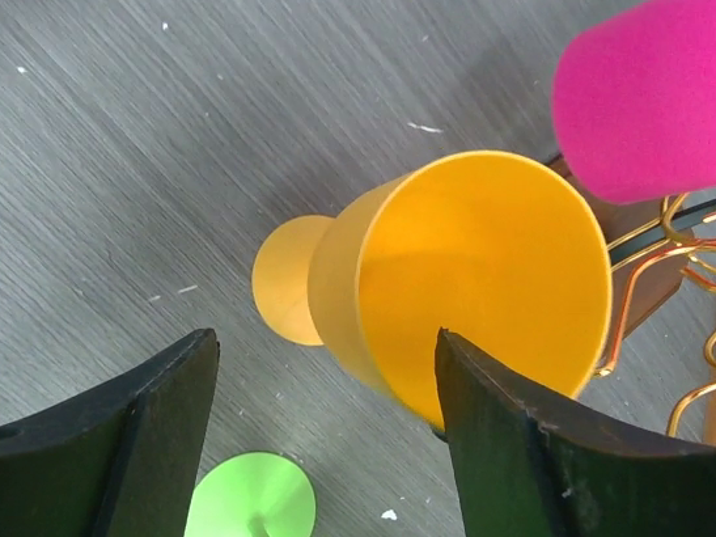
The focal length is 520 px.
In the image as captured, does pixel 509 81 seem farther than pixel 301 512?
Yes

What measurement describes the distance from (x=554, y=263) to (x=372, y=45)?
0.650 feet

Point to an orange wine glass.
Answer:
[469,274]

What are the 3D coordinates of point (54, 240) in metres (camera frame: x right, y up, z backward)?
(-0.149, 0.014, -0.244)

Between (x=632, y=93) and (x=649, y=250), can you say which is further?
(x=649, y=250)

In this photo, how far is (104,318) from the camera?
9.92 inches

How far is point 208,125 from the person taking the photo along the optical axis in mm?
273

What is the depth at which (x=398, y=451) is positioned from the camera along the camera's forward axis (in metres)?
0.317

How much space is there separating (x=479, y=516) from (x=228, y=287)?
20.0cm

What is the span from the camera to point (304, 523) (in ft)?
0.953

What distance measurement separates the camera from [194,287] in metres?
0.270

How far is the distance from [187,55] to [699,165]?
24.0 cm

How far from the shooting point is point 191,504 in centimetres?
26.6

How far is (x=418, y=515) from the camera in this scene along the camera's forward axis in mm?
322

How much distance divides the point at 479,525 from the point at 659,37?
0.182 metres

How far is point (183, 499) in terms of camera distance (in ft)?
0.377

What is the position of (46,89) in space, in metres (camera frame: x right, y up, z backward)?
(-0.152, 0.087, -0.243)

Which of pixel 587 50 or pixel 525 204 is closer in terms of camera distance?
pixel 525 204
